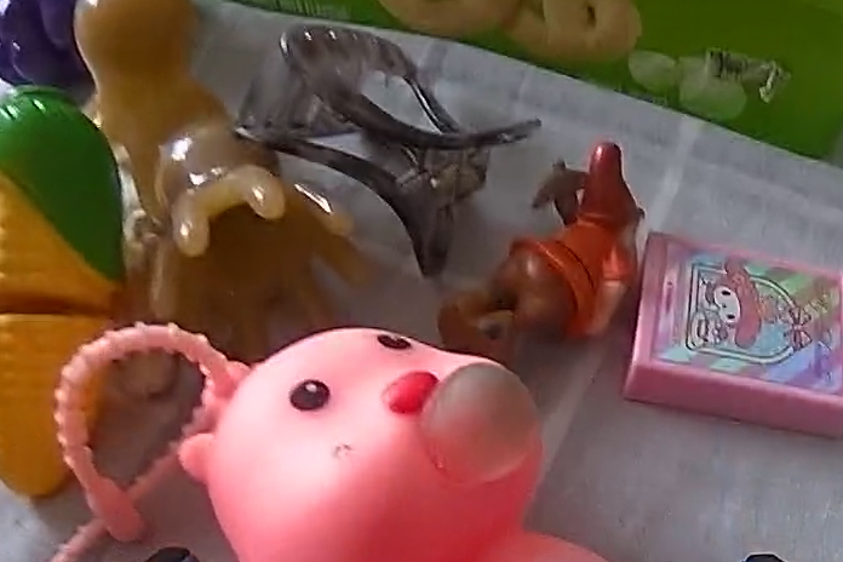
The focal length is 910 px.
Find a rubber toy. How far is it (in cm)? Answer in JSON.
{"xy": [368, 472], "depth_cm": 12.7}
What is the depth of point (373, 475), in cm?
12.7
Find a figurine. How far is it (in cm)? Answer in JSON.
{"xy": [569, 281], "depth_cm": 18.7}
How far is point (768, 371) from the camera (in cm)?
18.2
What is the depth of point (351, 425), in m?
0.132
